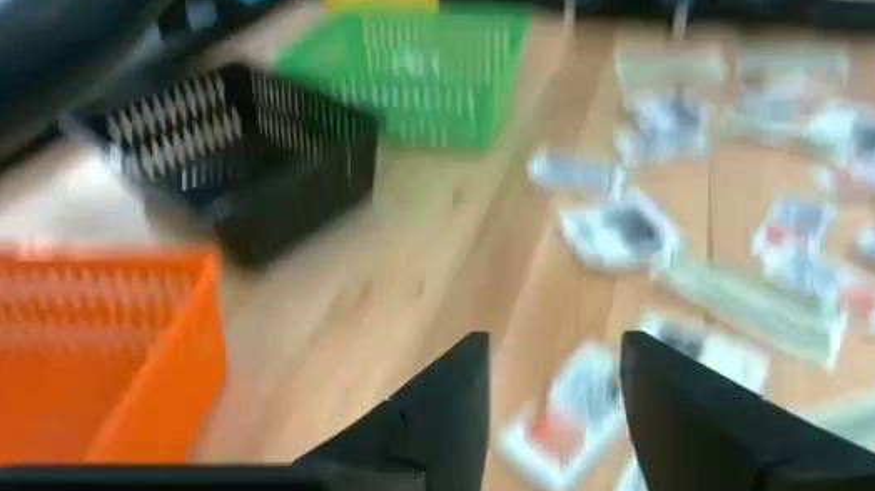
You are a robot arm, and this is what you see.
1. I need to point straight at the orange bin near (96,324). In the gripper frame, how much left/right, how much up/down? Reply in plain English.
Go 7.5 inches to the left and 1.9 inches down.
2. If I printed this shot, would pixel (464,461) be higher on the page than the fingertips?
No.
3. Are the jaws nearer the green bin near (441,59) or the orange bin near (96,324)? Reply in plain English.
the orange bin
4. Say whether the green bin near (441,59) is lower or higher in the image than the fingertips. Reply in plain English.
The green bin near (441,59) is higher in the image.
